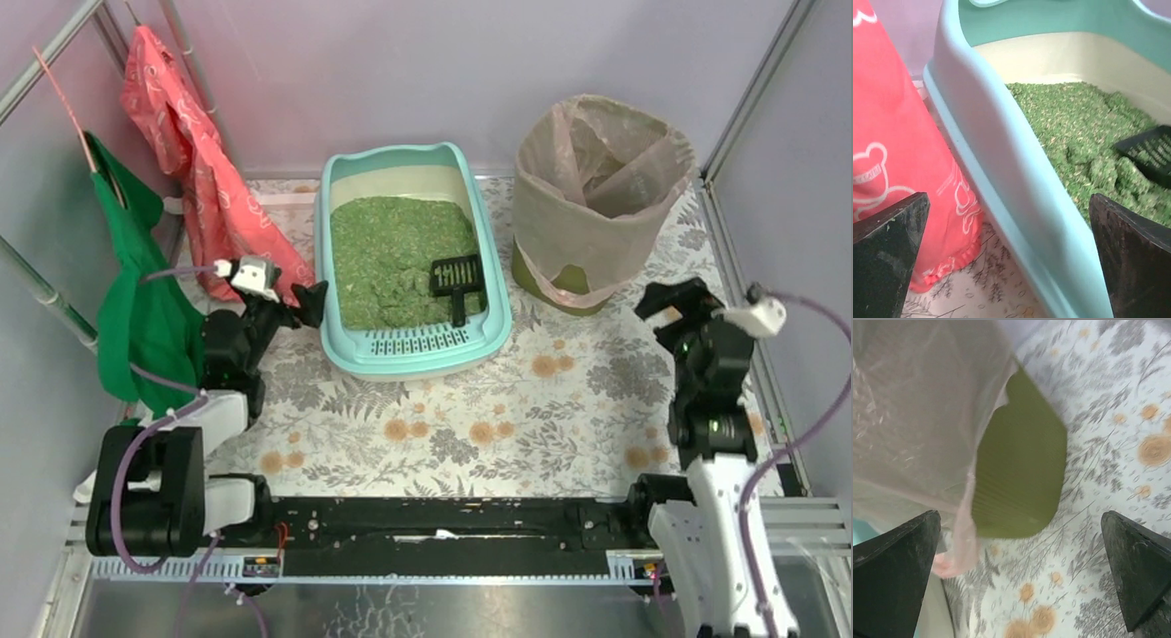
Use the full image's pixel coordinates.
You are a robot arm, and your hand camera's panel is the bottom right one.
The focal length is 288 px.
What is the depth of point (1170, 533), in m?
0.293
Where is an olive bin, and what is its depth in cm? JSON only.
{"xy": [1024, 466], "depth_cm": 31.4}
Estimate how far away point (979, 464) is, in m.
0.253
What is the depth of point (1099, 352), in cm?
44.4
